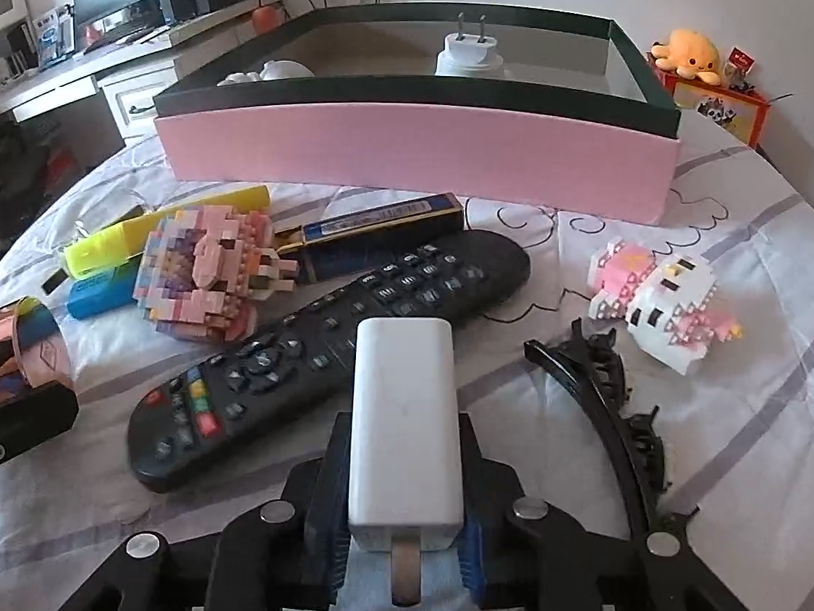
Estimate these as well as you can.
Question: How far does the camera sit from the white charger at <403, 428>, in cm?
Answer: It's roughly 8.8 cm from the lens.

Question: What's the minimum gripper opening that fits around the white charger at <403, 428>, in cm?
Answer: 2.2 cm or so.

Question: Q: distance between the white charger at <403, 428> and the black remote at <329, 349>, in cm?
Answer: Best guess: 5.3 cm.

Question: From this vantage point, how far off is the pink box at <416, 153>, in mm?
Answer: Roughly 195 mm from the viewpoint.

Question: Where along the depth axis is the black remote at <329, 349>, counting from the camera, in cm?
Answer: Maybe 13.4 cm.

